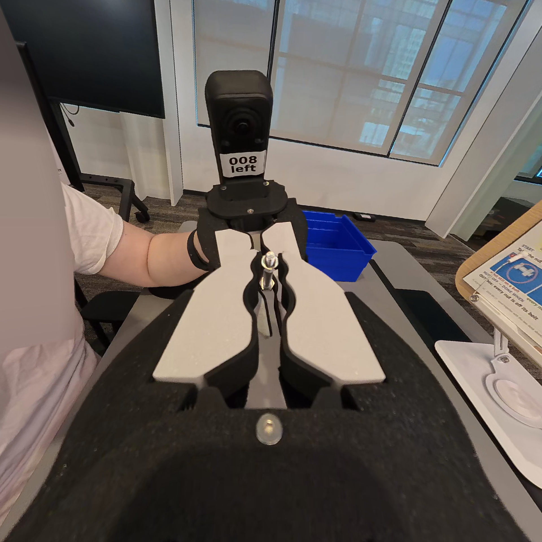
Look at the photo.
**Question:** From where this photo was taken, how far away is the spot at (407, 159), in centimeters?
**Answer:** 287.3 centimeters

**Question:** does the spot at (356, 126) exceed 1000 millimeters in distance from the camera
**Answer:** Yep

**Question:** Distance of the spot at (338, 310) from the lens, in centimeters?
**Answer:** 8.6 centimeters

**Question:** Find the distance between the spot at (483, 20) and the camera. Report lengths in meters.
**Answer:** 2.160 meters

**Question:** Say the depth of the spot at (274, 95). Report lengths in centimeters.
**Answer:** 242.1 centimeters

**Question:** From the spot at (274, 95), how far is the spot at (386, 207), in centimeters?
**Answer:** 199.7 centimeters

